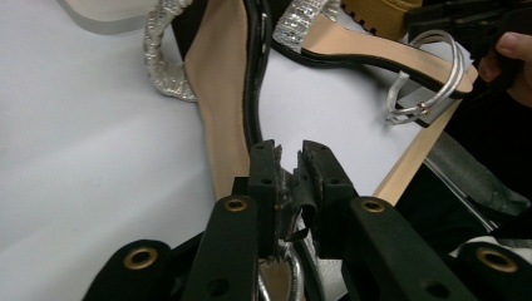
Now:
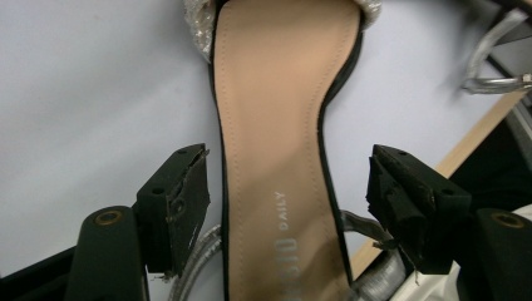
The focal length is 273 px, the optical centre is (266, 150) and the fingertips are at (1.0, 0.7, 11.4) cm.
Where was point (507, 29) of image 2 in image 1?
[402, 83]
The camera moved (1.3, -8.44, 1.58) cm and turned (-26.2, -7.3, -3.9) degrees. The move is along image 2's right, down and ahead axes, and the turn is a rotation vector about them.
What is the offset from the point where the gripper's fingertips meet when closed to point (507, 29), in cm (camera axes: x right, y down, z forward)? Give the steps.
Match in image 1: (402, 83)
Lens distortion: small
With the camera's turn undone = (402, 83) rotated by (26.2, 7.3, 3.9) degrees = (506, -79)
Shift in y = -79 − 29 = -108 px
Pixels from centre = -79 − 150 = -229 px
Depth = (focal length × move down − pixels from centre × move ahead) / shift = (273 × (-8.44) − (-229) × 1.58) / (-108) = (-2304.12 − (-361.82)) / (-108) = -1942.3 / (-108) = 18.0 cm
Right of the camera ≈ 16.0 cm
Down from the camera ≈ -8.1 cm
From the fingertips = (right, down, depth) − fingertips = (16.0, -8.1, 18.0) − (1.0, 0.7, 11.4) = (15.0, -8.8, 6.6) cm
Between the fingers? no
